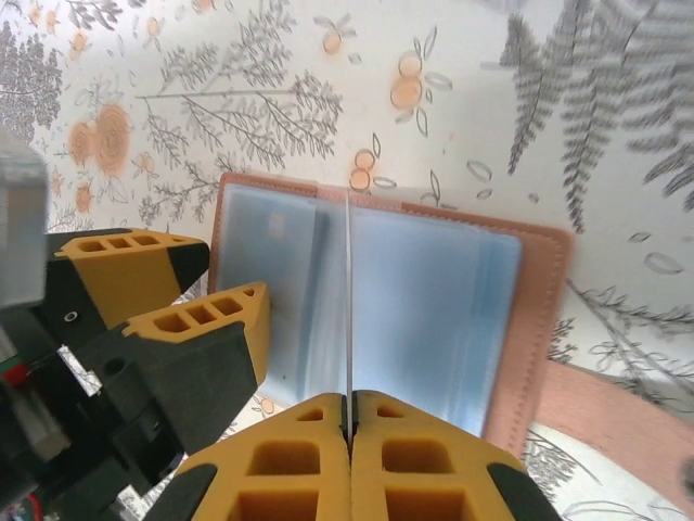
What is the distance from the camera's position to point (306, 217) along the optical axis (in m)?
0.18

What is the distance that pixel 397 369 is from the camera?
0.549 feet

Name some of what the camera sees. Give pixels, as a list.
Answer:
- thin sleeve leaf (347, 282)

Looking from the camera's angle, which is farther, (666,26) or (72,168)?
(72,168)

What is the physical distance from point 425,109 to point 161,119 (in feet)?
0.55

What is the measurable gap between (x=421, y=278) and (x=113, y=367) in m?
0.11

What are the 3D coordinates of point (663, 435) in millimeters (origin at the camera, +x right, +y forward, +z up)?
(90, 121, -50)

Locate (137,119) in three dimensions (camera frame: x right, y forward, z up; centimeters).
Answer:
(-12.9, 25.9, 8.5)

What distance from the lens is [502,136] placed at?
0.460 ft

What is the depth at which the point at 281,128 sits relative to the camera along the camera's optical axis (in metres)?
0.19

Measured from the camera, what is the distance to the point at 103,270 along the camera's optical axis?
0.590ft

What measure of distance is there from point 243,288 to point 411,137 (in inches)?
3.61

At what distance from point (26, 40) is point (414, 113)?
356 millimetres

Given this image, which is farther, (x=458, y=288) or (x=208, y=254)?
(x=208, y=254)

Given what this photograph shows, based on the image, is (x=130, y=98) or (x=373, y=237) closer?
(x=373, y=237)

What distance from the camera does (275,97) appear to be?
19.5 centimetres

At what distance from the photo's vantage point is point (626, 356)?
125 millimetres

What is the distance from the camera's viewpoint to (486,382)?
14.8cm
